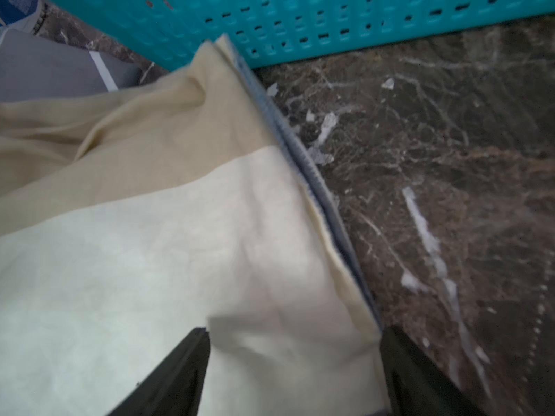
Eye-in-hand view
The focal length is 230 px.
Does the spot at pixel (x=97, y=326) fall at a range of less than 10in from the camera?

yes

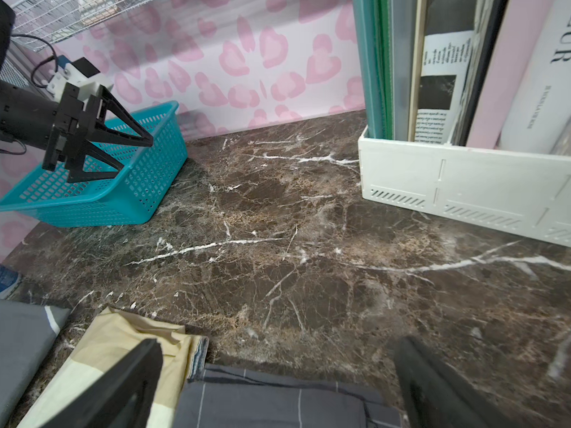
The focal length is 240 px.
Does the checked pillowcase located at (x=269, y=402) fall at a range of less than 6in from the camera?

no

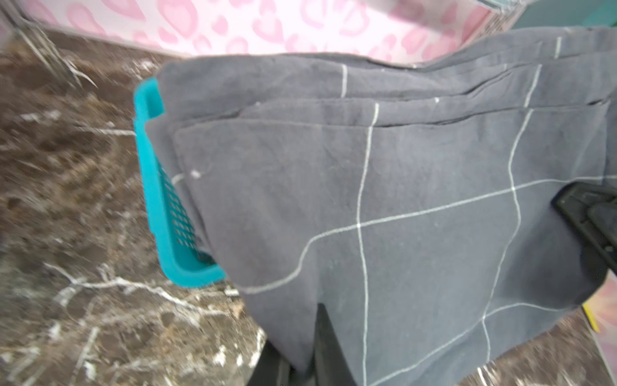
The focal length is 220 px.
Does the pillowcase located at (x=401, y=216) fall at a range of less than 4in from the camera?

no

